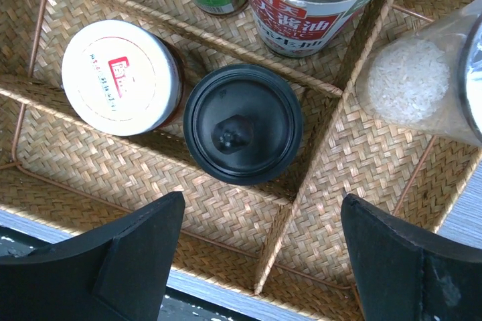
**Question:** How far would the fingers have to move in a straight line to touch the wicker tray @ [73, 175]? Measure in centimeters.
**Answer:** around 21.5 cm

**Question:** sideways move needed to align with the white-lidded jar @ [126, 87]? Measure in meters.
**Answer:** 0.072 m to the left

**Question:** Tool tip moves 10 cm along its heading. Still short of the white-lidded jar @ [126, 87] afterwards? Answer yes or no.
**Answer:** no

